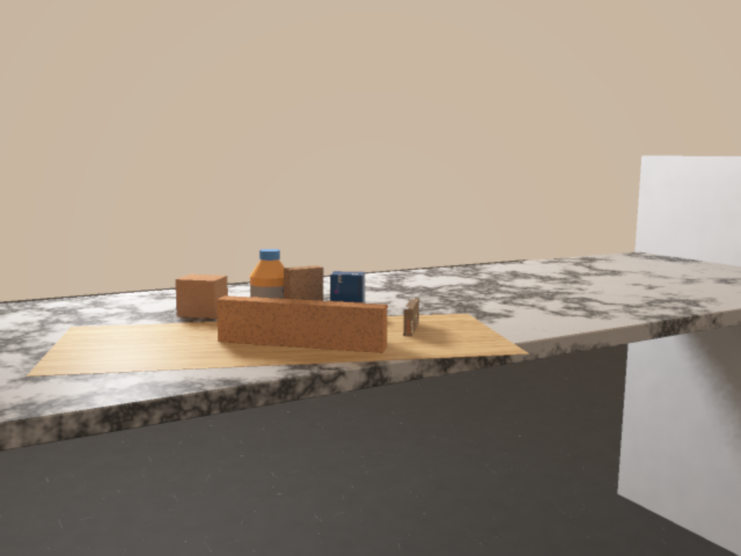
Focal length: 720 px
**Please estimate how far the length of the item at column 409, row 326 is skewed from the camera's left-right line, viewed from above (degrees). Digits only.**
80

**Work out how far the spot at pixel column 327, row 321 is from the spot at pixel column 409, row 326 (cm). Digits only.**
14.0

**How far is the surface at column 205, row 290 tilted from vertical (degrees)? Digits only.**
0

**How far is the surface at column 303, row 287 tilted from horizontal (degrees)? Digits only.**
90

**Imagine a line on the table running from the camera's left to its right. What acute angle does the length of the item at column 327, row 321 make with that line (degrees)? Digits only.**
12

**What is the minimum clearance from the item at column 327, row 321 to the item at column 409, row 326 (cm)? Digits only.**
7.0

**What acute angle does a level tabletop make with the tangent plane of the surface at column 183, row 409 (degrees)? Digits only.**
90

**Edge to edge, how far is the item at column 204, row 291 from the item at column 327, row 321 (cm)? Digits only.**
12.5

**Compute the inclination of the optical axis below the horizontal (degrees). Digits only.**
10

